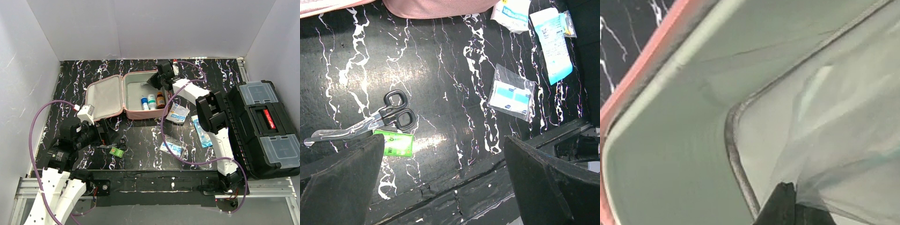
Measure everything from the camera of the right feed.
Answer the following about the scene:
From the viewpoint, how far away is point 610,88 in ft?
1.432

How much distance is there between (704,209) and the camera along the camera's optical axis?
0.267 meters

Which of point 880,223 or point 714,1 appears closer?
point 714,1

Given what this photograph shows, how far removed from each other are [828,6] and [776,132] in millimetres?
102

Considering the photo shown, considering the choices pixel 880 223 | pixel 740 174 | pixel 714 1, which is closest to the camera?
pixel 714 1

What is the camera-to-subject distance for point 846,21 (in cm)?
17.5

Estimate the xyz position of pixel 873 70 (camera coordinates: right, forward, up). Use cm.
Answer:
(4.5, 17.7, 1.5)

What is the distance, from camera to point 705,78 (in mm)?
182

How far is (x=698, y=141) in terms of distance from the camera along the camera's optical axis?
0.264m

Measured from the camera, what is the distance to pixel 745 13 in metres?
0.128

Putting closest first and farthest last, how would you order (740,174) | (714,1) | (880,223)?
(714,1)
(880,223)
(740,174)

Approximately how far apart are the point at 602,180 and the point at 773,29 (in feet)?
0.421

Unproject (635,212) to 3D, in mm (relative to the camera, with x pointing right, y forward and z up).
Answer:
(-55, 248, -49)

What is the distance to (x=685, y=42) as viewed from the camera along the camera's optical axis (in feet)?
0.468

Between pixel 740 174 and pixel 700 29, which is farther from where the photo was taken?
pixel 740 174

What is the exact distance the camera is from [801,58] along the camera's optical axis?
8.11 inches

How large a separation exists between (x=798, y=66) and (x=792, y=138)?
0.033m

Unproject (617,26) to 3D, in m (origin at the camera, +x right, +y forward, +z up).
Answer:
(-0.096, 0.385, 0.064)

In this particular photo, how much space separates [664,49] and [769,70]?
0.070 meters

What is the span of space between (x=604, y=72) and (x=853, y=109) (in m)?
0.300

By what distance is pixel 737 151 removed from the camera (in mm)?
277
